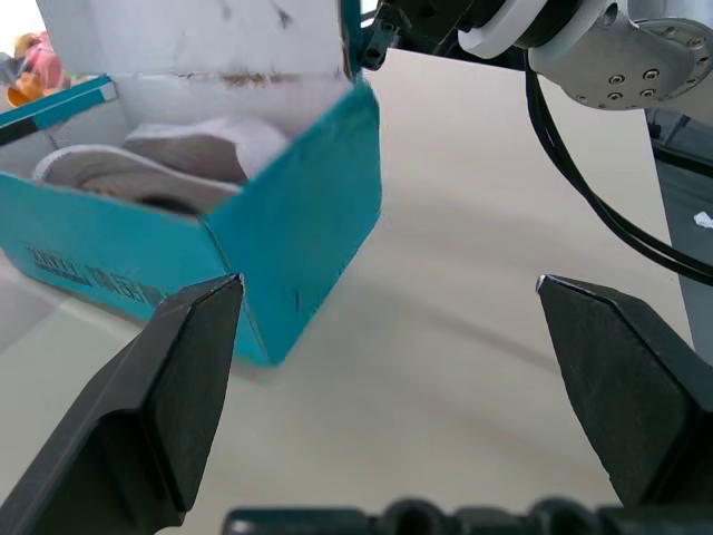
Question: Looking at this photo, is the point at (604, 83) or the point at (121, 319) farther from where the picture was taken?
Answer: the point at (121, 319)

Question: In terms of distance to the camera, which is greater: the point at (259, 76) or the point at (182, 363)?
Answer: the point at (259, 76)

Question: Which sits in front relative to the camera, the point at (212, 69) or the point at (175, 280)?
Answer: the point at (175, 280)

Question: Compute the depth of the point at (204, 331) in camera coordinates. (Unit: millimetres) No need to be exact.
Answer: roughly 77 millimetres

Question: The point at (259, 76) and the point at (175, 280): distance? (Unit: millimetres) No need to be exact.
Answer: roughly 160 millimetres

